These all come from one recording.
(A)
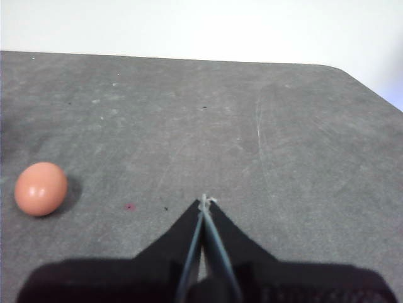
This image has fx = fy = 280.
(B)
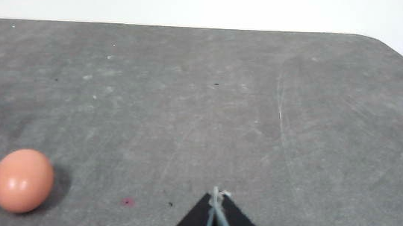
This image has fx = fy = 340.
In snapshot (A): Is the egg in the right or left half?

left

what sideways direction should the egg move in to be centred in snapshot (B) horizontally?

right

